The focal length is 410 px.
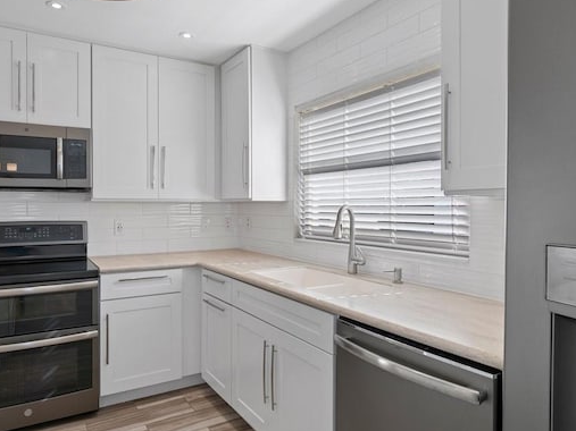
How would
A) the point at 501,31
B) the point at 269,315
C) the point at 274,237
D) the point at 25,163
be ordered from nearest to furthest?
the point at 501,31
the point at 269,315
the point at 25,163
the point at 274,237

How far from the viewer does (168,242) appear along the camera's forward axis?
339 centimetres

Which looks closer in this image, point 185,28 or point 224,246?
point 185,28

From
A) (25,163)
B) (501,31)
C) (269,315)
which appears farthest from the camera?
(25,163)

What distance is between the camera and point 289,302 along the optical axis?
6.19 ft

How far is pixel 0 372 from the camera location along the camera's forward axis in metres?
2.17

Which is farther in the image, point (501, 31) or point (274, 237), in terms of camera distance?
point (274, 237)

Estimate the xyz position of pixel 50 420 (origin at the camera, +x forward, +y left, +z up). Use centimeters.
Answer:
(232, 140, -121)

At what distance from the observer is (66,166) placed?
2706mm

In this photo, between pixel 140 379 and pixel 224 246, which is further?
pixel 224 246

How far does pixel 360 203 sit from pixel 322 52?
1.05 meters

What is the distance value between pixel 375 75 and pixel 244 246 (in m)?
1.90

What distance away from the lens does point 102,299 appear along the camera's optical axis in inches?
99.1

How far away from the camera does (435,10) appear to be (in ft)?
6.50

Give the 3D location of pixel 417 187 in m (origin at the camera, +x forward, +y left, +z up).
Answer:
(2.14, -0.65, 0.14)

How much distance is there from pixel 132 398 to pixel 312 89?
2434mm

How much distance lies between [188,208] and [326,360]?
219cm

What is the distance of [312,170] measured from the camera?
2.88 meters

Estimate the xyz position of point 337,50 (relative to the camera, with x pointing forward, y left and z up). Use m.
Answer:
(2.60, -0.31, 1.02)

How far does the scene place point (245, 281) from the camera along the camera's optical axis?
2247 millimetres

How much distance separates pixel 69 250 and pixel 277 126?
177cm

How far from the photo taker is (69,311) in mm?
2392

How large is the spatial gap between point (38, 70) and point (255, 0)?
1.51 metres
